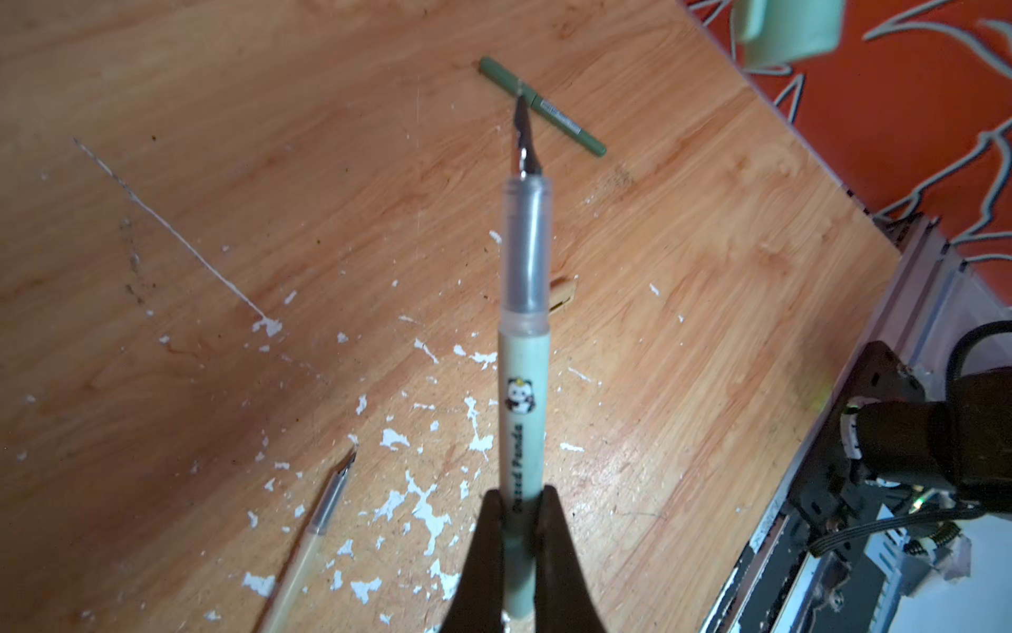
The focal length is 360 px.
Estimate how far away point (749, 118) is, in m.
0.411
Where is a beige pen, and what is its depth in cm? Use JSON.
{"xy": [322, 525], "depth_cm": 20.9}
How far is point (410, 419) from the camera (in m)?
0.243
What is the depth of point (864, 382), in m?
0.343
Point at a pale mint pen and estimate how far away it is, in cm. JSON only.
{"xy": [524, 383], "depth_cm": 7.5}
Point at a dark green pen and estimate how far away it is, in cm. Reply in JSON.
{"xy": [542, 107], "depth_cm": 33.0}
